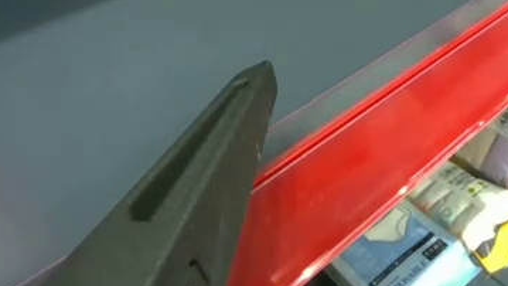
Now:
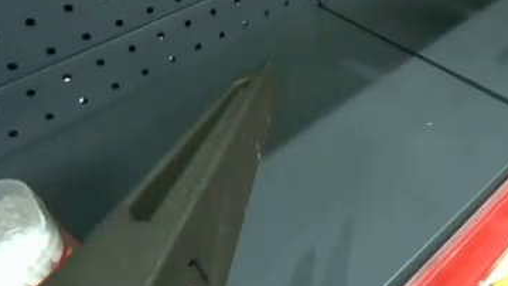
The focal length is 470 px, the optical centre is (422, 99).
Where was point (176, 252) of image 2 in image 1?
on the gripper
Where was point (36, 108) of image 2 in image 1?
out of view
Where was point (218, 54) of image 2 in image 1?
out of view
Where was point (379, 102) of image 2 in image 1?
out of view
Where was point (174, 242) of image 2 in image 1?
on the gripper
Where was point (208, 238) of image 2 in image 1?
on the gripper
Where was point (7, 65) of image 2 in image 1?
out of view
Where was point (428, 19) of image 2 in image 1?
out of view
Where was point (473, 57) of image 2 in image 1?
out of view
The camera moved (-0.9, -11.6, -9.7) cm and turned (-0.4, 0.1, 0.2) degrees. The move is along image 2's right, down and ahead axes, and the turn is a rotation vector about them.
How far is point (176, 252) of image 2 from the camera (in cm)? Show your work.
In image 1: it moves with the camera, so can't triangulate
Depth ~ 7.5 cm
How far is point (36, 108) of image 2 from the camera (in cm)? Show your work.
In image 1: out of view, so can't triangulate
Depth ~ 38.7 cm
